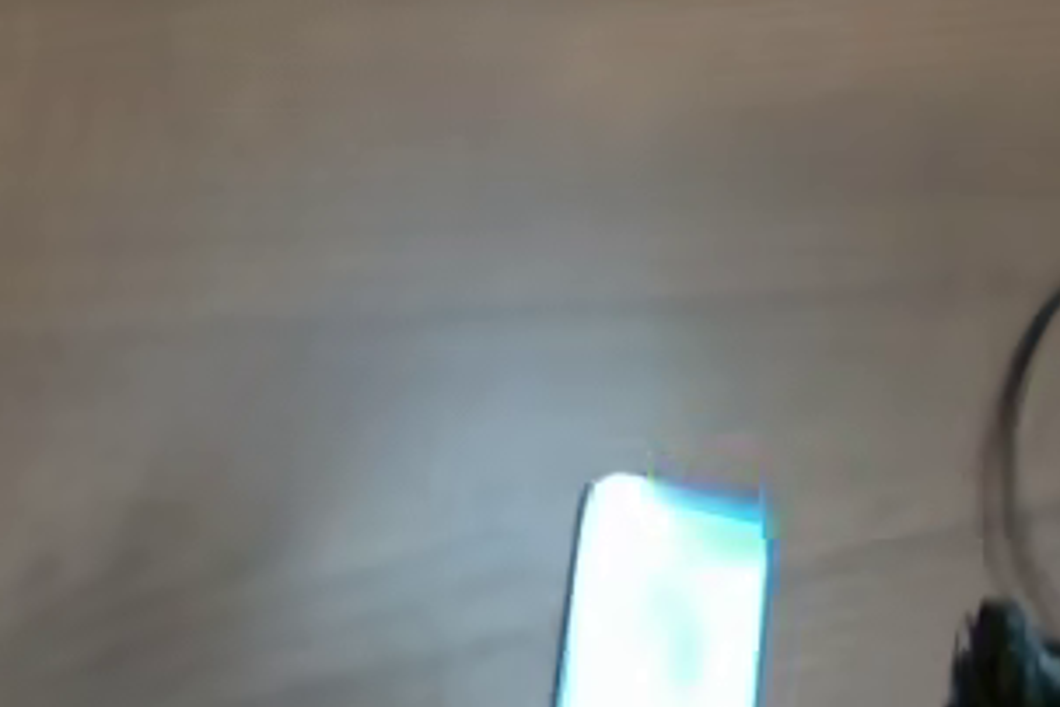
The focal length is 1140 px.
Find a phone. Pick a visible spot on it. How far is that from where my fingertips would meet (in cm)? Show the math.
Where the fingertips would meet: pixel (415, 677), depth ~ 9.5 cm
Phone: pixel (666, 673), depth ~ 43.0 cm
Ahead = object depth - fingertip depth = 43.0 - 9.5 = 33.5 cm
Right of the fingertips ~ 9.2 cm
Down from the fingertips ~ 11.7 cm
Total distance = sqrt(ahead**2 + right**2 + down**2) = sqrt(33.5**2 + 9.2**2 + 11.7**2) = 36.7 cm
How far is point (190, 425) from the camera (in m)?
0.453
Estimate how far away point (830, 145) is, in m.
0.517
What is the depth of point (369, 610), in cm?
43.6
